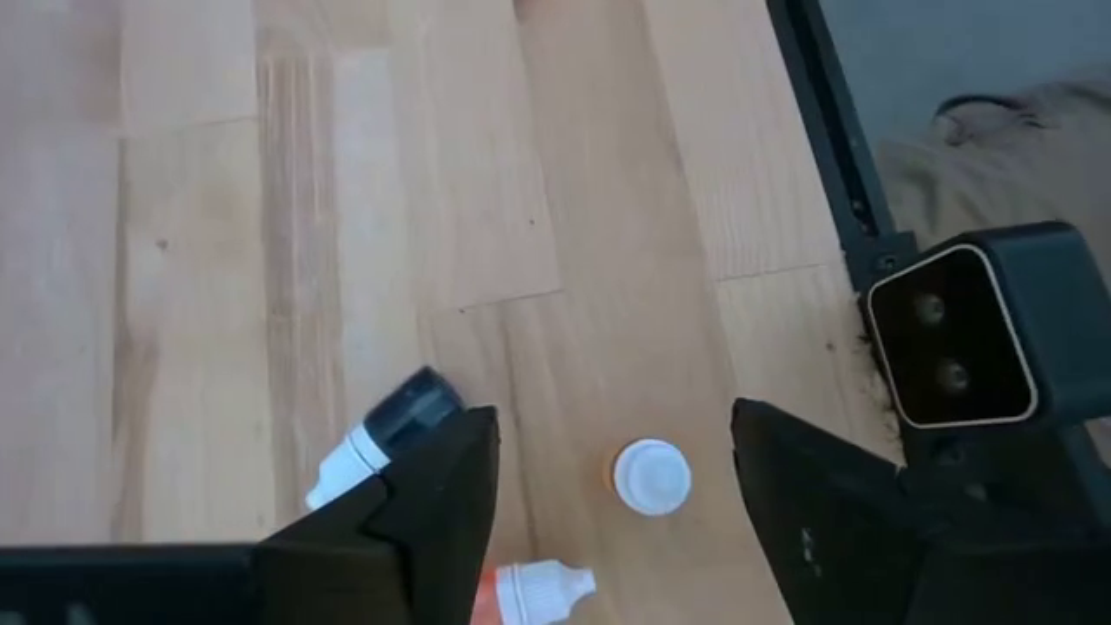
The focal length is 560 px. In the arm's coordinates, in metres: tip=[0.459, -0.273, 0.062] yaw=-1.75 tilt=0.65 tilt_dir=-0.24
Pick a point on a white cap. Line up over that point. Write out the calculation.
White cap: pixel (650, 467)
Going straight down, the gripper lands at: (586, 442)
Offset right in the image ≈ 0.012 m
Offset up in the image ≈ -0.009 m
Image right, in the arm's axes = (cos(yaw), sin(yaw)) = (cos(-1.75), sin(-1.75)) = (-0.178, -0.984)
Image up, in the arm's axes = (-sin(yaw), cos(yaw)) = (0.984, -0.178)
Move = offset right × image right + offset up × image up = 0.012 × (-0.178, -0.984) + (-0.009) × (0.984, -0.178) = (-0.011, -0.010) m
Target = tip + move = (0.459, -0.273) + (-0.011, -0.010) = (0.448, -0.283) m
Length of the move = √((-0.011)² + (-0.010)²) = 0.015 m
Already lined up (within 0.02 m)? 0.015 < 0.02, so yes
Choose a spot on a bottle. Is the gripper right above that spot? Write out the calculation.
Bottle: pixel (422, 401)
Going straight down, the gripper lands at: (586, 442)
Offset right in the image ≈ -0.045 m
Offset up in the image ≈ 0.009 m
Image right, in the arm's axes = (cos(yaw), sin(yaw)) = (cos(-1.75), sin(-1.75)) = (-0.178, -0.984)
Image up, in the arm's axes = (-sin(yaw), cos(yaw)) = (0.984, -0.178)
Move = offset right × image right + offset up × image up = -0.045 × (-0.178, -0.984) + 0.009 × (0.984, -0.178) = (0.017, 0.043) m
Target = tip + move = (0.459, -0.273) + (0.017, 0.043) = (0.476, -0.230) m
Length of the move = √(0.017² + 0.043²) = 0.046 m
Lined up (within 0.02 m)? 0.046 ≥ 0.02, so no
